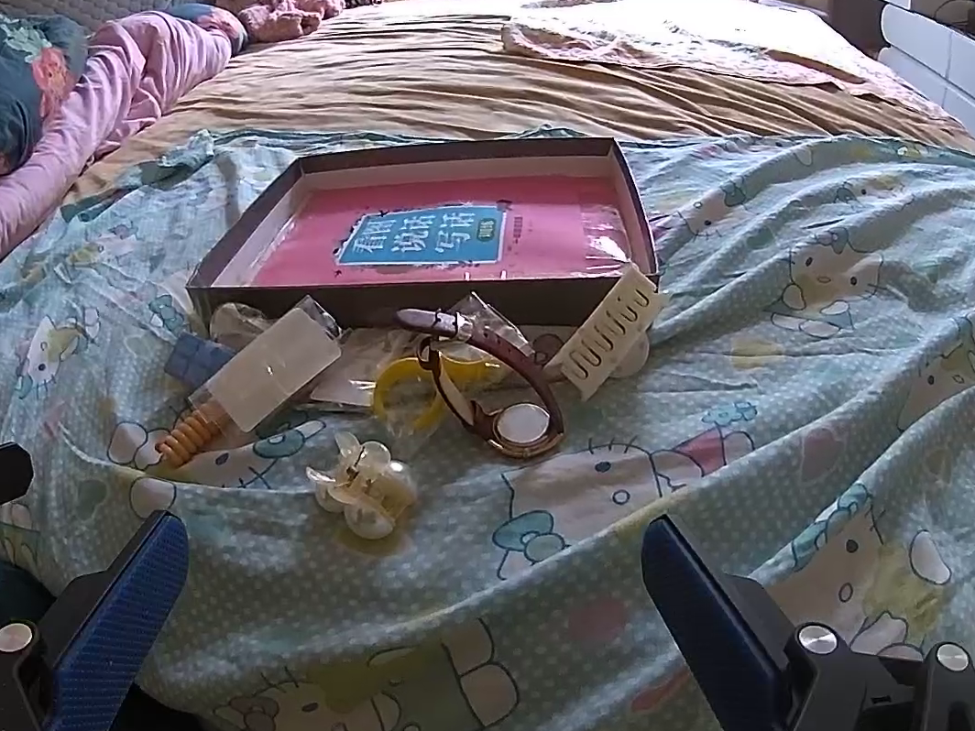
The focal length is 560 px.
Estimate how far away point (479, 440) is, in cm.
27.4
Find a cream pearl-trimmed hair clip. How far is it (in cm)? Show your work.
Position in the image: (366, 485)
Opposite edges: (339, 513), (390, 452)
Apparent size = sqrt((390 - 339)**2 + (513 - 452)**2) = 80 px
True size ~ 3.5 cm
Depth = focal length * true size / apparent size = 560 * 3.5 / 80 = 24.5 cm
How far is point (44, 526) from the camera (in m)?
0.29
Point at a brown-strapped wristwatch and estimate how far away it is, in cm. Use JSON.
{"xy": [494, 394], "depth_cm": 29.9}
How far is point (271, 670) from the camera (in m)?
0.20
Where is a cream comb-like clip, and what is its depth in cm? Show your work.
Position in the image: (613, 334)
Opposite edges: (589, 315), (634, 352)
Apparent size = sqrt((634 - 589)**2 + (352 - 315)**2) = 58 px
True size ~ 3.0 cm
Depth = focal length * true size / apparent size = 560 * 3.0 / 58 = 29.0 cm
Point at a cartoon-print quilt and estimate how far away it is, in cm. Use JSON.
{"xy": [833, 330], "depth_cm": 28.0}
